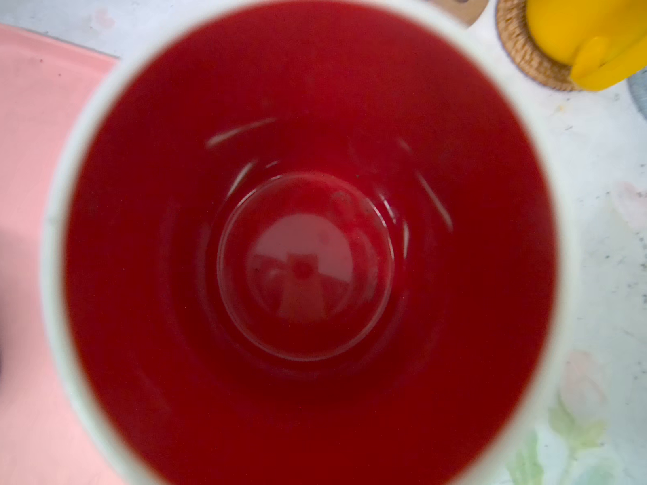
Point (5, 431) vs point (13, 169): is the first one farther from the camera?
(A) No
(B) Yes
A
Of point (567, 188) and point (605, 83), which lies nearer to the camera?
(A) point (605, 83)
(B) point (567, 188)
A
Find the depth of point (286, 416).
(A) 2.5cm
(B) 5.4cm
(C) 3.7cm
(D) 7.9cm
D
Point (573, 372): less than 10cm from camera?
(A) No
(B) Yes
A
